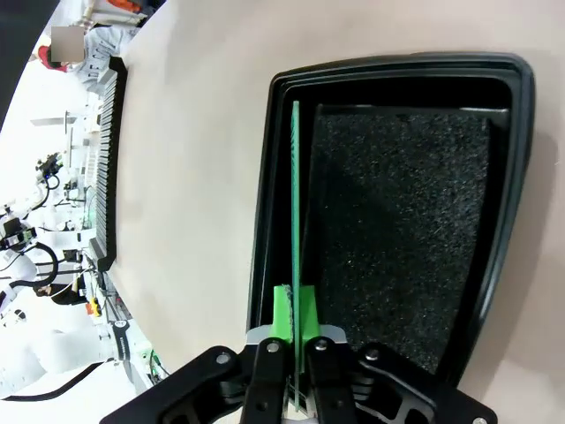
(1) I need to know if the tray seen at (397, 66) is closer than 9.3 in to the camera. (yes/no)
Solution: Yes.
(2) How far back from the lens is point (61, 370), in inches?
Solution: About 25.4 in.
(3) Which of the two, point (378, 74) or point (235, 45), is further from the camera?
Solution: Point (235, 45).
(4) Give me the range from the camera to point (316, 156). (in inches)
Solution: About 6.9 in.
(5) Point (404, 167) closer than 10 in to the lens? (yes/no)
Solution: Yes.
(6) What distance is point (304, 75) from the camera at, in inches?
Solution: About 6.1 in.
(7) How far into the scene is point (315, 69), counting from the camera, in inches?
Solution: About 5.8 in.
